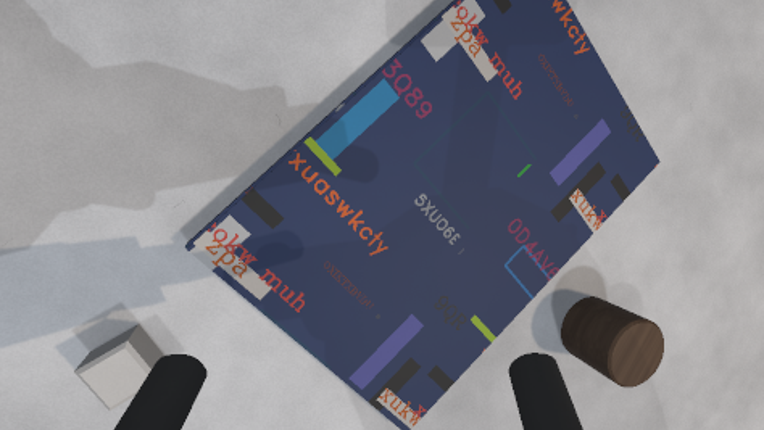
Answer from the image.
The off-center distance of the cylinder from the gripper centerline is 10.3 cm to the right.
The off-center distance of the block from the gripper centerline is 8.3 cm to the left.
The off-center distance of the book from the gripper centerline is 2.5 cm to the right.
The off-center distance of the spot at pixel column 460, row 16 from the gripper centerline is 3.3 cm to the right.
The off-center distance of the spot at pixel column 29, row 289 from the gripper centerline is 11.5 cm to the left.
Going by the hand-eye camera, the hand must shift toward the block down.
